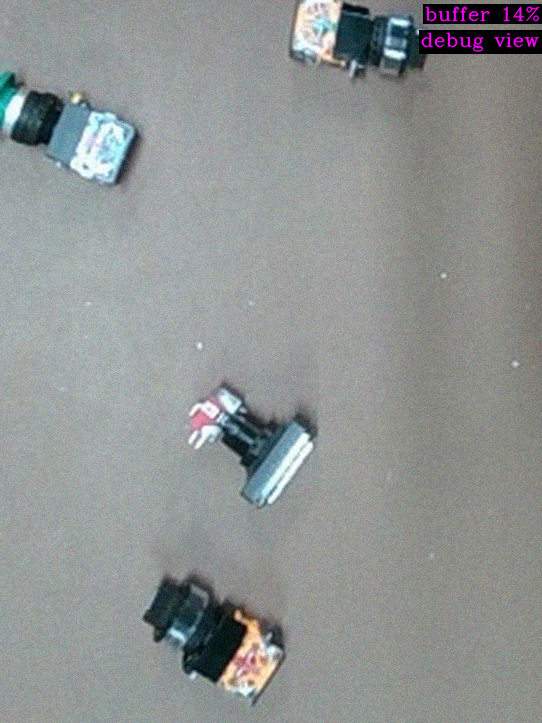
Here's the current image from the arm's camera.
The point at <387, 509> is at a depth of 57.6 cm.
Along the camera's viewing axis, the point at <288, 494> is 57.2 cm out.
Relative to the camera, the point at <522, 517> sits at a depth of 58.0 cm.
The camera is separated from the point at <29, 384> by 55.8 cm.
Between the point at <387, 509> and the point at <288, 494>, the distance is 5.8 cm.
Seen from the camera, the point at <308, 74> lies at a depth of 54.3 cm.
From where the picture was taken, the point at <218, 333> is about 55.9 cm away.
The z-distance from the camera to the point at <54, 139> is 52.0 cm.
